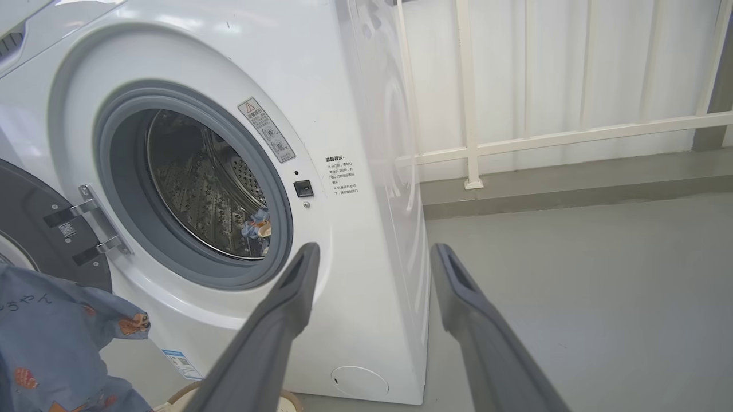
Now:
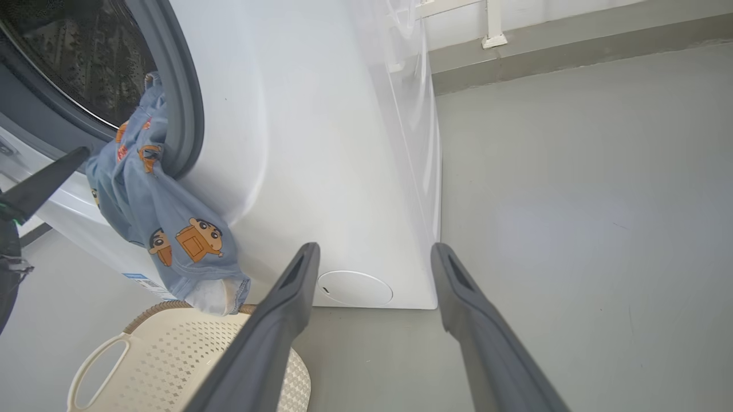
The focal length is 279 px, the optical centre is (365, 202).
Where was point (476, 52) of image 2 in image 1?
[459, 191]
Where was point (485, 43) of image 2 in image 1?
[467, 185]
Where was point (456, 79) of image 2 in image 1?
[444, 209]
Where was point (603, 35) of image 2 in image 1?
[554, 189]
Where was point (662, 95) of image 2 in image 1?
[598, 241]
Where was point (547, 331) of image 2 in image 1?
out of view
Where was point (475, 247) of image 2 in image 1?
[453, 355]
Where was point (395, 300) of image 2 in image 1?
[390, 394]
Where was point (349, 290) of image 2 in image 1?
[354, 382]
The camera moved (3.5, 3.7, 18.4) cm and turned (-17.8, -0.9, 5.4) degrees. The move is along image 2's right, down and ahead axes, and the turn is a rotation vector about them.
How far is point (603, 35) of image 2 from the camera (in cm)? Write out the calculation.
Same point in image 1: (554, 189)
Lens distortion: too large to triangulate
Depth ≈ 65.2 cm
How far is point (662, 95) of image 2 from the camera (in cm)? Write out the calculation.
Same point in image 1: (598, 241)
Lens distortion: too large to triangulate
Depth ≈ 54.7 cm
